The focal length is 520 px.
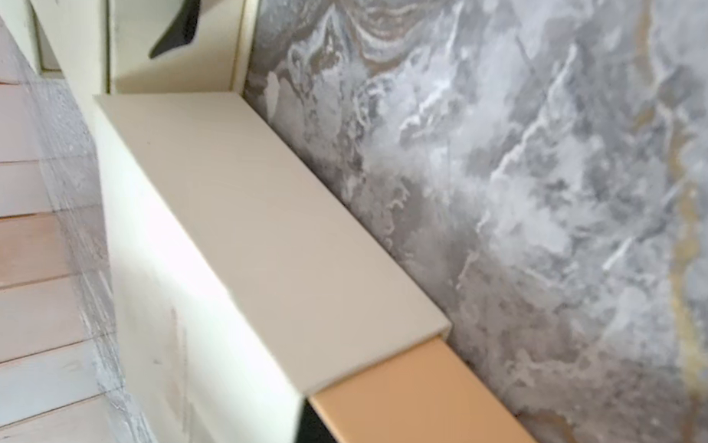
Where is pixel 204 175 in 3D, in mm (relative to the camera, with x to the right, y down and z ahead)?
(-31, -8, 121)

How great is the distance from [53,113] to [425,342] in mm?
400

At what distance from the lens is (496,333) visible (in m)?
0.090

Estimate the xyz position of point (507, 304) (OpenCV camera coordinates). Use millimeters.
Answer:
(27, 14, 87)

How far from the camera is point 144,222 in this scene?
12.4cm

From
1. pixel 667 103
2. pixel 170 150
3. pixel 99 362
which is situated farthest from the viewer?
pixel 99 362

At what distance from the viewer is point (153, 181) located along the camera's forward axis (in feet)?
0.381

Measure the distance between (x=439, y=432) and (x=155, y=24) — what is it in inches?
4.27

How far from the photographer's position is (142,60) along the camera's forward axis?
0.139m

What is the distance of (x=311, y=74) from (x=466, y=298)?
63 millimetres

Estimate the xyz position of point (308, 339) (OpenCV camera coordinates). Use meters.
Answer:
(-0.007, 0.019, 0.089)

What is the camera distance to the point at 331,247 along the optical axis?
0.109 meters

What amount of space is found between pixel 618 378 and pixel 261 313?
0.060 metres

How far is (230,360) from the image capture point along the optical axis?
0.100m

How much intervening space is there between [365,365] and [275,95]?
0.081 m

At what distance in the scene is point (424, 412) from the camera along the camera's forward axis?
0.082 meters

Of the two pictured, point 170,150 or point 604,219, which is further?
point 170,150

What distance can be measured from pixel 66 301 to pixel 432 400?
0.611m

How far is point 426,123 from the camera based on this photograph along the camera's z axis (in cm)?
9.9

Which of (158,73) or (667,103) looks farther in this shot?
(158,73)

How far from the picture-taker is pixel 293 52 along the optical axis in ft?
0.439

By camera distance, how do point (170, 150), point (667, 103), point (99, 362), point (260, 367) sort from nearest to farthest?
point (667, 103)
point (260, 367)
point (170, 150)
point (99, 362)

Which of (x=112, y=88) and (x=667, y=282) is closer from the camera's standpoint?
(x=667, y=282)
